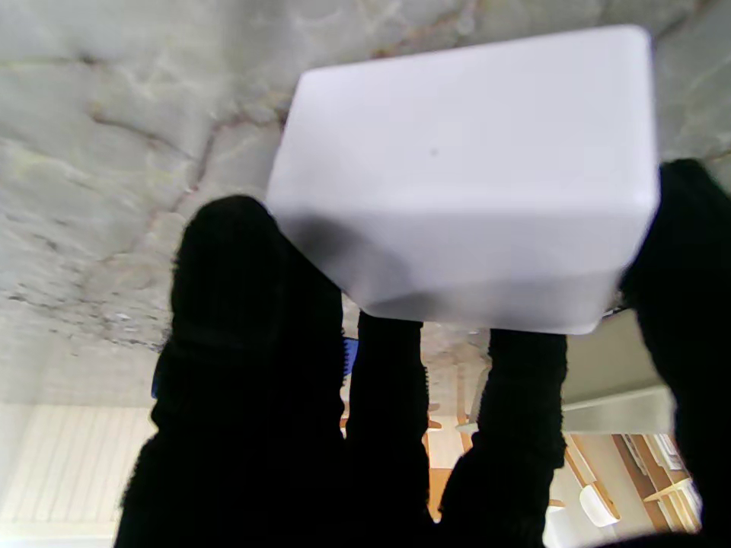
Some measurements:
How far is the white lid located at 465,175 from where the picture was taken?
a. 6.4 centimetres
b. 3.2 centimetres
a

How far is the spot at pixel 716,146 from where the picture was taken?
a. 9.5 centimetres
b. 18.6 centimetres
a

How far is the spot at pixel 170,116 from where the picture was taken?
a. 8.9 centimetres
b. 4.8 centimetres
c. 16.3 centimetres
a

